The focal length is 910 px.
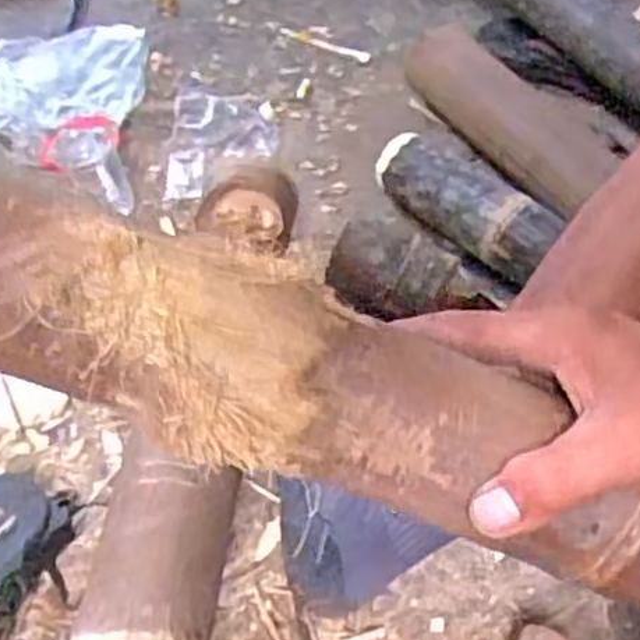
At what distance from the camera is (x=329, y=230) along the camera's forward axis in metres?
0.865

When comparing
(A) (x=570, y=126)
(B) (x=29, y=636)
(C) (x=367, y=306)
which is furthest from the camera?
(A) (x=570, y=126)

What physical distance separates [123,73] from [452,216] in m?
0.368

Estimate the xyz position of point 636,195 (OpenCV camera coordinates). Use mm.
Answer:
(160, -62, 466)

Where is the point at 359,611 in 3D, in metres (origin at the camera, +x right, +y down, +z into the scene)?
(0.027, 0.200, 0.617)

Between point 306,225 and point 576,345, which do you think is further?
point 306,225

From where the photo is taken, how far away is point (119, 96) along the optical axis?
915 mm

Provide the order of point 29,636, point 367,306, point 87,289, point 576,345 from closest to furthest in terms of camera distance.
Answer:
point 87,289 < point 576,345 < point 29,636 < point 367,306

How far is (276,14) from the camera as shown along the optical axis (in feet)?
3.500

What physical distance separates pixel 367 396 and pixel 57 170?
63.8 cm

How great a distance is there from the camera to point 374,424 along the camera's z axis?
31.8cm

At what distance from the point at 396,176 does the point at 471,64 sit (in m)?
0.185

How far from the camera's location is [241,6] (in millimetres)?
1076

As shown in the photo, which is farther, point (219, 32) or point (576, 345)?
point (219, 32)

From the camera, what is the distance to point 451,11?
1.079 m

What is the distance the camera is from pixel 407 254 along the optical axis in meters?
0.772

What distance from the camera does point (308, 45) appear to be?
1.035 m

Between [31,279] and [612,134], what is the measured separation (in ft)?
2.538

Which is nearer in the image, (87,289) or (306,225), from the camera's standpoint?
(87,289)

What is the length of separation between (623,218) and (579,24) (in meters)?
0.500

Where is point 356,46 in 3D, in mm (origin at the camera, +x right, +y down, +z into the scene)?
(41, -306, 1048)

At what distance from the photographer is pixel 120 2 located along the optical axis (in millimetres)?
1105
